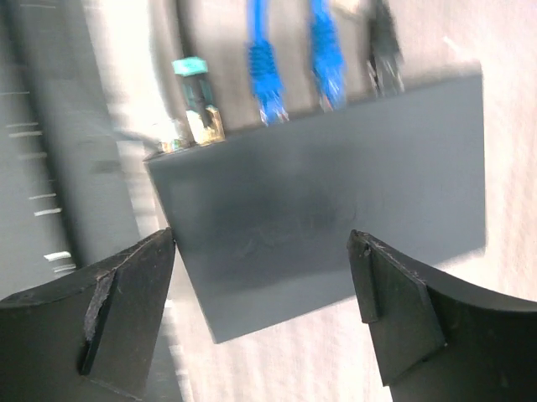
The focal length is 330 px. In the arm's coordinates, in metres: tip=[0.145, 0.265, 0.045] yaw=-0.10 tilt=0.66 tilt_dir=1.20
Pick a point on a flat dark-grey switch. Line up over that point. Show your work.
Flat dark-grey switch: pixel (336, 167)
Where the gripper would land: (260, 234)
Offset right in the image ≈ 0.035 m
Offset up in the image ≈ 0.031 m
Image right, in the arm's axes = (cos(yaw), sin(yaw)) = (cos(-0.10), sin(-0.10)) = (0.995, -0.100)
Image up, in the arm's axes = (-sin(yaw), cos(yaw)) = (0.100, 0.995)
Move = offset right × image right + offset up × image up = 0.035 × (0.995, -0.100) + 0.031 × (0.100, 0.995) = (0.038, 0.027) m
Goal = tip + move = (0.145, 0.265) + (0.038, 0.027) = (0.183, 0.292) m
Distance to move = √(0.038² + 0.027²) = 0.047 m
Lined up to begin with (within 0.02 m)? 0.047 ≥ 0.02, so no
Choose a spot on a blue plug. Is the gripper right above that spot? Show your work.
Blue plug: pixel (267, 79)
Where the gripper would land: (260, 234)
Offset right in the image ≈ 0.006 m
Offset up in the image ≈ 0.071 m
Image right, in the arm's axes = (cos(yaw), sin(yaw)) = (cos(-0.10), sin(-0.10)) = (0.995, -0.100)
Image up, in the arm's axes = (-sin(yaw), cos(yaw)) = (0.100, 0.995)
Move = offset right × image right + offset up × image up = 0.006 × (0.995, -0.100) + 0.071 × (0.100, 0.995) = (0.013, 0.070) m
Goal = tip + move = (0.145, 0.265) + (0.013, 0.070) = (0.158, 0.335) m
Distance to move = √(0.013² + 0.070²) = 0.071 m
Lined up (within 0.02 m)? 0.071 ≥ 0.02, so no
